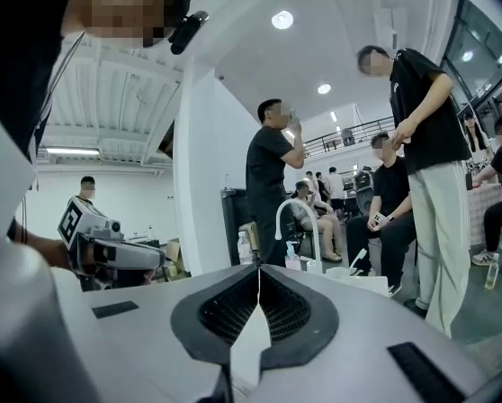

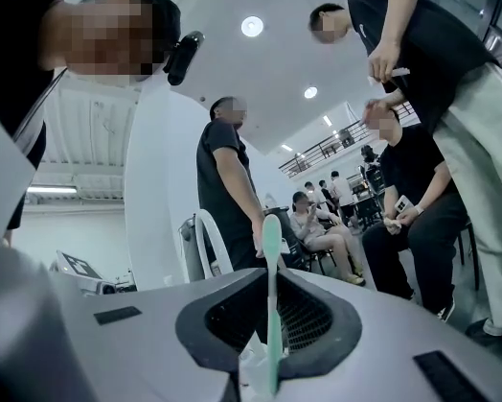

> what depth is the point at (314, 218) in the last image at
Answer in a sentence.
The point at (314, 218) in the last image sits about 1564 mm away.
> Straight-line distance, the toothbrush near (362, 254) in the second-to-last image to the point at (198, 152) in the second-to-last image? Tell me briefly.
approx 1049 mm
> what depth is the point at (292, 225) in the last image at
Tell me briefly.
Maybe 1723 mm.
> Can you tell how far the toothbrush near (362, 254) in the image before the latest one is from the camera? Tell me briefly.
Roughly 347 mm.
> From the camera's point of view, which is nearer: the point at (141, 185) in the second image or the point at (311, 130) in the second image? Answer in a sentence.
The point at (141, 185) in the second image is nearer the lens.
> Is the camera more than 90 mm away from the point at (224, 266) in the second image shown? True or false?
True
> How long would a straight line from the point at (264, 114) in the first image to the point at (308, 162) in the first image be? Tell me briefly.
Roughly 5541 mm.
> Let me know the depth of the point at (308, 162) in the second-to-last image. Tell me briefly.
Somewhere near 5781 mm.
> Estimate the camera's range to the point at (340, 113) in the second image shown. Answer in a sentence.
I'd say 4926 mm.
